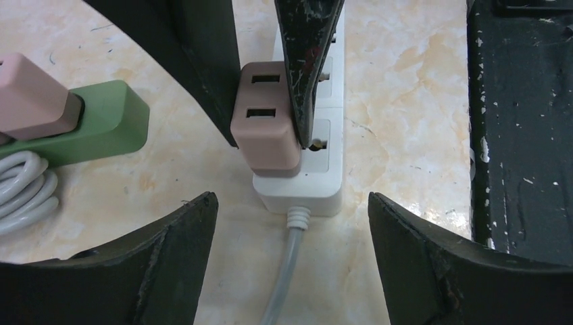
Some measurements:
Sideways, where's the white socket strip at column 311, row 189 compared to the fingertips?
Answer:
1.0 centimetres to the right.
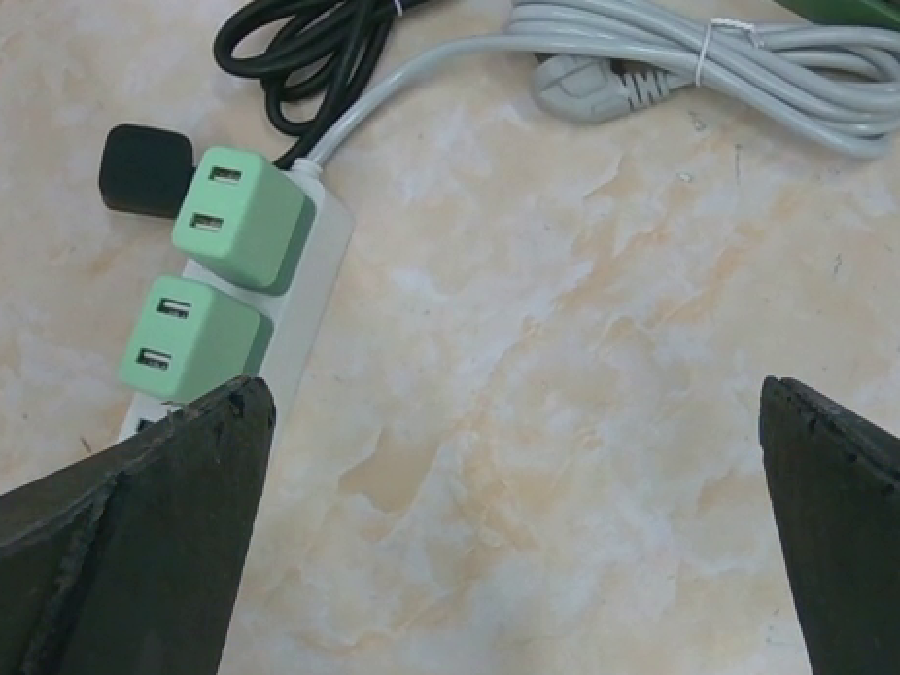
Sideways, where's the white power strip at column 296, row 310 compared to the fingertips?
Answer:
8.6 centimetres to the left.
